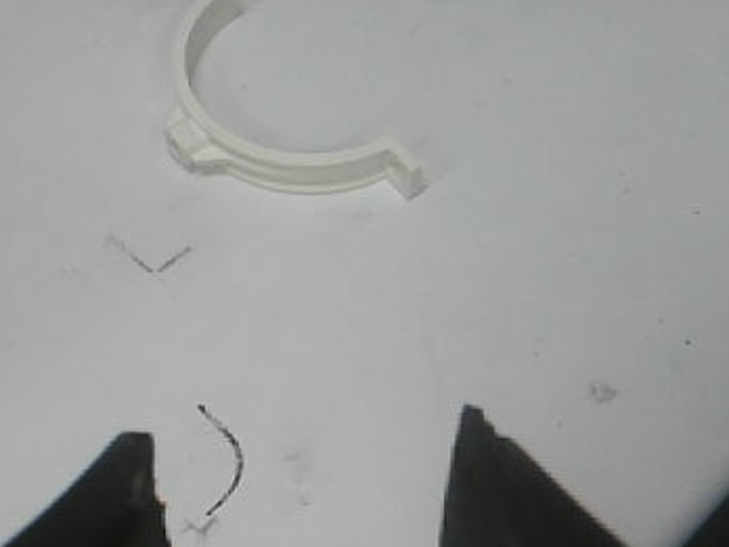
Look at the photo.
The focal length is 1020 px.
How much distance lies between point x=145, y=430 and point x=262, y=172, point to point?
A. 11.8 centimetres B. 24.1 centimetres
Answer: A. 11.8 centimetres
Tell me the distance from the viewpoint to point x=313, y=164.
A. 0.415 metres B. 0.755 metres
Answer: A. 0.415 metres
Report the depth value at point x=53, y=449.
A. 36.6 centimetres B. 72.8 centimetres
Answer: A. 36.6 centimetres
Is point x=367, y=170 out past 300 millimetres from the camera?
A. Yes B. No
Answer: A. Yes
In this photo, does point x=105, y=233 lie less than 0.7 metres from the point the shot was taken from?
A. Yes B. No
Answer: A. Yes
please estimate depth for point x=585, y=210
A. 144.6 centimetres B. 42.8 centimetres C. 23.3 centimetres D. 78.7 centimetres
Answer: B. 42.8 centimetres
